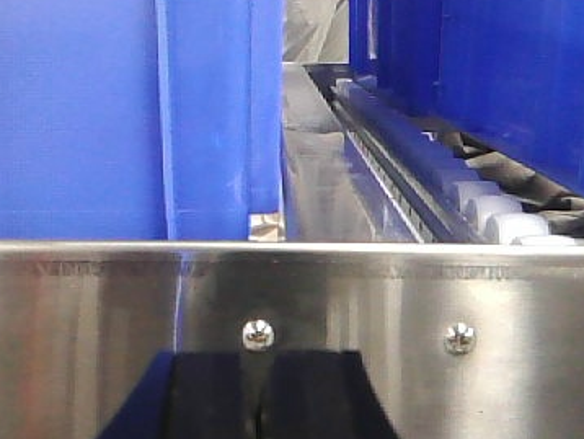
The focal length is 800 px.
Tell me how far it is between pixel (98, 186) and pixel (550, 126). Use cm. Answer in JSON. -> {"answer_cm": 24.6}
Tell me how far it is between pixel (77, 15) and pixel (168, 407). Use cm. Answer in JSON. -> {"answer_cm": 16.2}
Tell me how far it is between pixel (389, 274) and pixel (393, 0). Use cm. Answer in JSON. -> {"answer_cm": 57.6}
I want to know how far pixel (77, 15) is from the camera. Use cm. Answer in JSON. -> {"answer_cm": 23.0}
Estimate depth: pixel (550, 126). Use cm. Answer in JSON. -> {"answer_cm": 40.2}
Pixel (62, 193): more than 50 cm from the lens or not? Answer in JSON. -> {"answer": false}
